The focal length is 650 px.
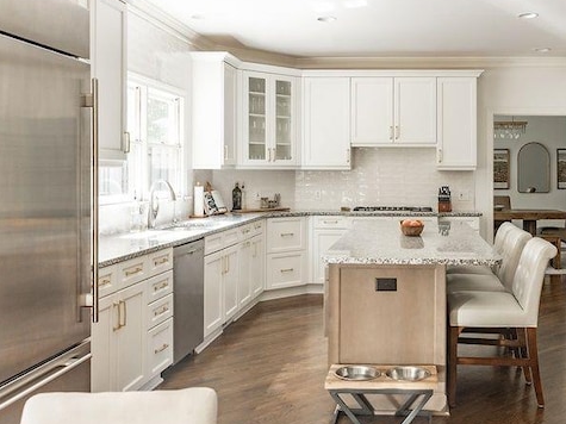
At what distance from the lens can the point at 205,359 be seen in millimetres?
4659

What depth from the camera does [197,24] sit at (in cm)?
608

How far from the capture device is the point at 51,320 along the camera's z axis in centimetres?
220

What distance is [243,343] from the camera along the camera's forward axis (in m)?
5.09

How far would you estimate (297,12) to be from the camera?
5.55 metres

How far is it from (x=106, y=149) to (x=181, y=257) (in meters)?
1.04

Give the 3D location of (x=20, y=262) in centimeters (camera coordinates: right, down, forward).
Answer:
(-79, 15, 202)

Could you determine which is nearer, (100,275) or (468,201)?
(100,275)

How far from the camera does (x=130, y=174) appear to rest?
5.06m

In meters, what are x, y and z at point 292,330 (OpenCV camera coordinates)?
(0.08, 1.01, 5.50)

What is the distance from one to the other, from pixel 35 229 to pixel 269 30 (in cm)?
461

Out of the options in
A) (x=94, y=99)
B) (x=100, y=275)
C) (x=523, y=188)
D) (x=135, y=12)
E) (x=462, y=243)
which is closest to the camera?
(x=94, y=99)

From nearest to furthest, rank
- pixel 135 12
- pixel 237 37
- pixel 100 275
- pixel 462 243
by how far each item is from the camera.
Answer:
pixel 100 275 < pixel 462 243 < pixel 135 12 < pixel 237 37

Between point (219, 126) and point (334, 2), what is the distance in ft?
5.81

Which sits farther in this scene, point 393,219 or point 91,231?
point 393,219

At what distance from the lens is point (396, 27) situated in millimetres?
6047

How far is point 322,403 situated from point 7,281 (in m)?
2.18

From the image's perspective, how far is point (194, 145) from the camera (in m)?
6.44

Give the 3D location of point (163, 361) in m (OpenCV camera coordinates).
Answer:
(-0.74, 0.94, 4.10)

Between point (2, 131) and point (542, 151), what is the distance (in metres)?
11.8

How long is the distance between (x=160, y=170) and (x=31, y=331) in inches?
148

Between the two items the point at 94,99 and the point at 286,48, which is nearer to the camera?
the point at 94,99

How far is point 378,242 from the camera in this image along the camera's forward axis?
4.01 m
